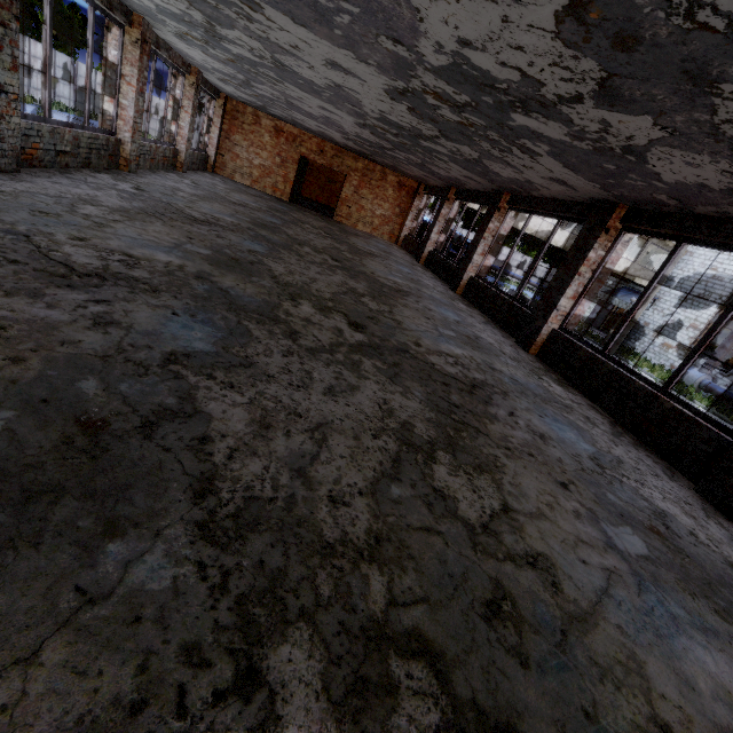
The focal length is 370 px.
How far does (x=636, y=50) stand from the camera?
262 centimetres

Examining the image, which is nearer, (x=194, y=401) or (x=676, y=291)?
(x=194, y=401)

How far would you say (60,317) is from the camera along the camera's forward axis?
2822mm

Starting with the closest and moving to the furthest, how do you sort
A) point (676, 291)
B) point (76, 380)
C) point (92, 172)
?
point (76, 380) → point (92, 172) → point (676, 291)

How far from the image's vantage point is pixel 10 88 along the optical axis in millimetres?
5176

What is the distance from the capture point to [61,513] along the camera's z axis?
159cm

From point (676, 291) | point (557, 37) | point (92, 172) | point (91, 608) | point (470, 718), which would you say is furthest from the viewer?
point (676, 291)

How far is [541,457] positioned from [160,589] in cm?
349

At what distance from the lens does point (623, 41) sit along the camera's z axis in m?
2.58

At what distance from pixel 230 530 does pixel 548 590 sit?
191 cm

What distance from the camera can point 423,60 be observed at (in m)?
4.23

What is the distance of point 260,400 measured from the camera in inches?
112

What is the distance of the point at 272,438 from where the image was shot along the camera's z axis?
2514 millimetres

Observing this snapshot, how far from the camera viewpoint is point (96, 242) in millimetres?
4430

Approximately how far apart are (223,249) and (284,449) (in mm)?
4967

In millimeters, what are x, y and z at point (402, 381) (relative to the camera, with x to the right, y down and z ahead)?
(409, 175, 4156)

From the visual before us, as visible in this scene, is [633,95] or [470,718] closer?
[470,718]

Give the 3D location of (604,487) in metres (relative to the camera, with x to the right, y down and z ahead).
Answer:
(2.41, 1.22, 3.71)

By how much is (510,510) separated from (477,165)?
27.9ft

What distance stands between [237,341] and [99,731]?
282 cm

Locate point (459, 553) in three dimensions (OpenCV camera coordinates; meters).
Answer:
(0.57, 1.14, 2.22)

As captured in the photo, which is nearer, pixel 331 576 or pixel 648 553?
pixel 331 576

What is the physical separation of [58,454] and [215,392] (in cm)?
102
